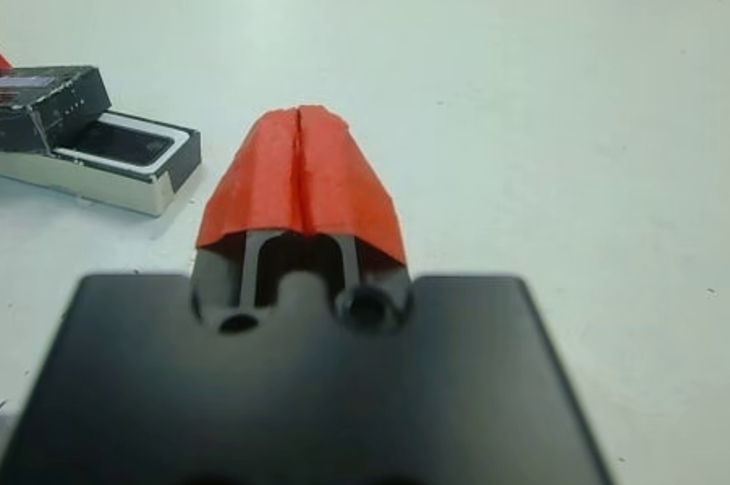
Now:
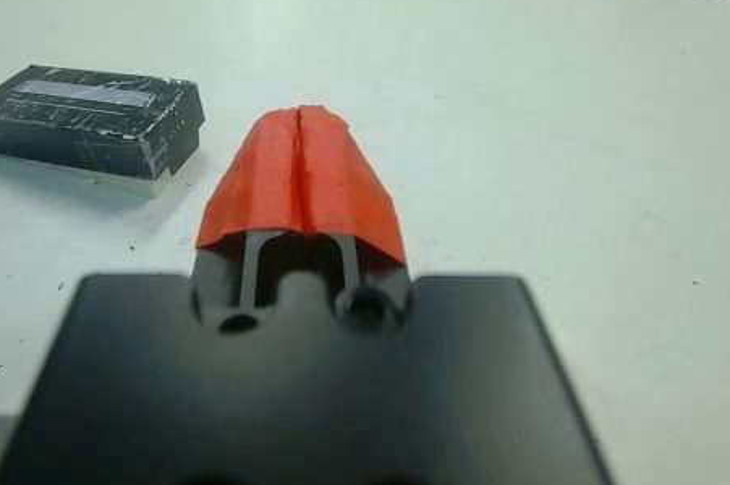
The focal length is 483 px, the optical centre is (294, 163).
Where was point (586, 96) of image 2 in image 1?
[584, 97]
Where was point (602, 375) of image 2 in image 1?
[611, 385]
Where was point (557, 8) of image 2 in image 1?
[551, 9]
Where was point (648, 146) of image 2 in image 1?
[647, 147]
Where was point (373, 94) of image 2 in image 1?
[371, 101]
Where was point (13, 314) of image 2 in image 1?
[15, 339]
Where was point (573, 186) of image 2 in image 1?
[575, 191]
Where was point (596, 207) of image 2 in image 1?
[598, 212]
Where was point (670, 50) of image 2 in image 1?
[666, 49]
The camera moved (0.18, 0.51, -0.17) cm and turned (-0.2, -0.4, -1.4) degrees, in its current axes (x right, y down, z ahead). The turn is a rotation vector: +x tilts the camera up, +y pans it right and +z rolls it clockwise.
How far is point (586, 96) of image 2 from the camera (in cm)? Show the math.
Match in image 1: (584, 97)
Lens distortion: small
Without the rotation = (584, 97) rotated by (0.2, 0.4, 1.4) degrees = (590, 102)
Shift in y = 102 - 96 = 6 px, too small to triangulate
Estimated depth ≈ 34.7 cm
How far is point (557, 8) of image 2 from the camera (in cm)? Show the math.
Match in image 1: (551, 9)
Lens distortion: small
Without the rotation = (551, 9) rotated by (0.2, 0.4, 1.4) degrees = (559, 13)
Shift in y = 13 - 8 = 5 px, too small to triangulate
Estimated depth ≈ 48.9 cm
